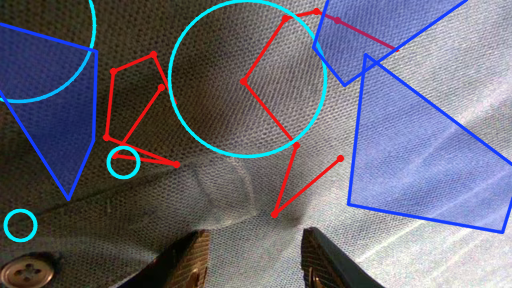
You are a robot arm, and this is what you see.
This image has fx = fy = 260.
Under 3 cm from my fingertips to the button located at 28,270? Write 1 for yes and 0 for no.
0

